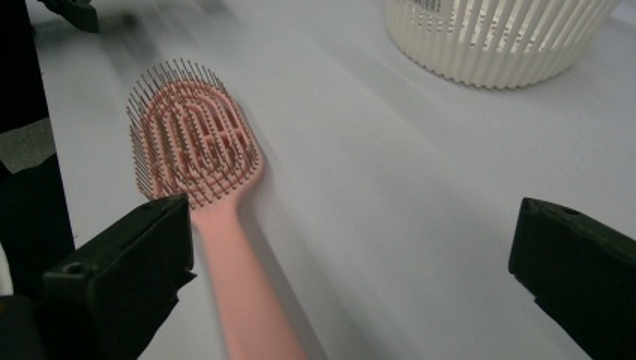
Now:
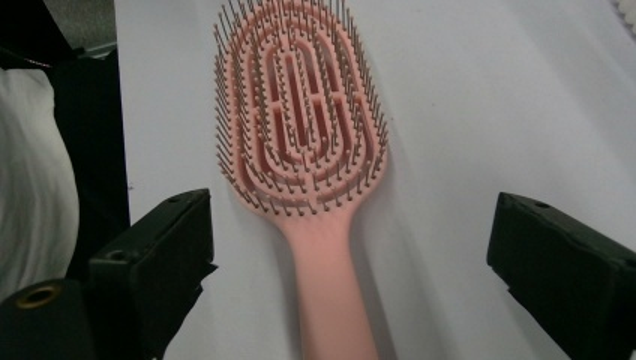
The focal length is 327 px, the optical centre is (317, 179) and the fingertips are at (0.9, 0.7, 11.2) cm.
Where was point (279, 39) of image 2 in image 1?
[176, 108]
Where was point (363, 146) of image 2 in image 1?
[244, 157]
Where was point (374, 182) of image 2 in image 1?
[252, 176]
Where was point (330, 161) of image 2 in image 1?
[220, 171]
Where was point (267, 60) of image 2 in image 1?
[170, 123]
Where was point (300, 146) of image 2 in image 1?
[199, 168]
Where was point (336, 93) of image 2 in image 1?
[222, 132]
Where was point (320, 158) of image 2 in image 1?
[212, 172]
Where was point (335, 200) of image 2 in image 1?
[224, 191]
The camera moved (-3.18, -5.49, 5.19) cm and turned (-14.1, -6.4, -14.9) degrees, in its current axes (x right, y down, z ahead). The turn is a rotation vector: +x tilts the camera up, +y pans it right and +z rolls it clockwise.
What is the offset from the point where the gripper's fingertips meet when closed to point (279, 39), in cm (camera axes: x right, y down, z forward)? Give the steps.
Match in image 1: (176, 108)
Lens distortion: small
With the camera's turn undone = (176, 108) rotated by (14.1, 6.4, 14.9) degrees = (240, -10)
Shift in y = -10 - 39 = -49 px
Pixels from centre = -10 - 179 = -189 px
Depth = (focal length · move down - pixels from centre · move ahead) / shift = (327 · (-5.49) - (-189) · 5.19) / (-49) = (-1795.23 - (-980.91)) / (-49) = -814.32 / (-49) = 16.6 cm
Right of the camera = (x - centre x) · depth / focal length = (279 - 317) · 16.6 / 327 = -1.9 cm
Down from the camera = (y - centre y) · depth / focal length = (39 - 179) · 16.6 / 327 = -7.1 cm
From the fingertips = (right, down, depth) - fingertips = (-1.9, -7.1, 16.6) - (0.9, 0.7, 11.2) = (-2.8, -7.8, 5.4) cm
Would the fingertips close on that exact spot? no
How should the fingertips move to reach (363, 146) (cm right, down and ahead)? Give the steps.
Match in image 1: (244, 157)
Lens distortion: small
With the camera's turn undone = (244, 157) rotated by (14.1, 6.4, 14.9) degrees = (297, 61)
Shift in y = 61 - 146 = -85 px
Pixels from centre = 61 - 179 = -118 px
Depth = (focal length · move down - pixels from centre · move ahead) / shift = (327 · (-5.49) - (-118) · 5.19) / (-85) = (-1795.23 - (-612.42)) / (-85) = -1182.81 / (-85) = 13.9 cm
Right of the camera = (x - centre x) · depth / focal length = (363 - 317) · 13.9 / 327 = 2.0 cm
Down from the camera = (y - centre y) · depth / focal length = (146 - 179) · 13.9 / 327 = -1.4 cm
From the fingertips = (right, down, depth) - fingertips = (2.0, -1.4, 13.9) - (0.9, 0.7, 11.2) = (1.1, -2.1, 2.7) cm
Would the fingertips close on that exact spot? no
